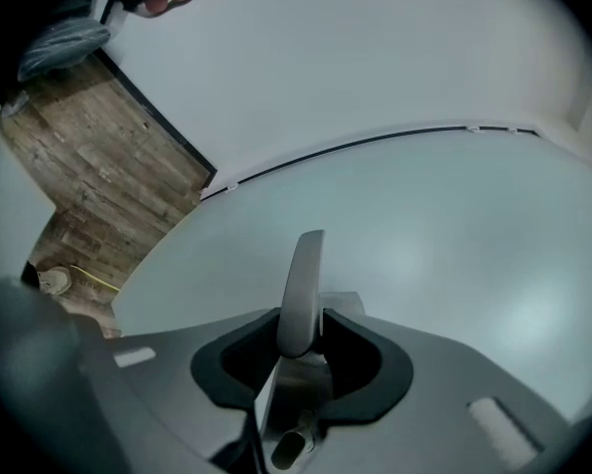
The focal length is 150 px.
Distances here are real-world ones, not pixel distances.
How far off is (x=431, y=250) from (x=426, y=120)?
23.79 inches

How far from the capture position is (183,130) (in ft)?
2.40

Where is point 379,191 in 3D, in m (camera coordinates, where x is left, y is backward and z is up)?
(-0.262, -0.426, 0.145)

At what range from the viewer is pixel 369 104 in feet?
1.61

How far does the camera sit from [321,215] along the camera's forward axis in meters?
0.48

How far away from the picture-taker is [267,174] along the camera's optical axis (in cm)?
72.5

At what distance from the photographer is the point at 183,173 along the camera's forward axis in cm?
82.2

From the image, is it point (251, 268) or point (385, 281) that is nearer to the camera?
point (385, 281)

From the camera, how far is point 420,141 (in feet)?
1.43

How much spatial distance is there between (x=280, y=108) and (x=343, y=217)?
2.041 ft

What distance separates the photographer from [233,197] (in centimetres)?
77.1

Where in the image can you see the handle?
[305, 275]

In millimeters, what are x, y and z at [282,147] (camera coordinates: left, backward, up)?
(79, -767, 495)

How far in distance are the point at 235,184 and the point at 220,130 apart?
349 millimetres

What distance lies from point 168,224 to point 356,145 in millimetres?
1095

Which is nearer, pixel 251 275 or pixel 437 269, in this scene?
pixel 437 269

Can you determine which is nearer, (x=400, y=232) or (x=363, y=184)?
(x=400, y=232)

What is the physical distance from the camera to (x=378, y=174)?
45.7 centimetres
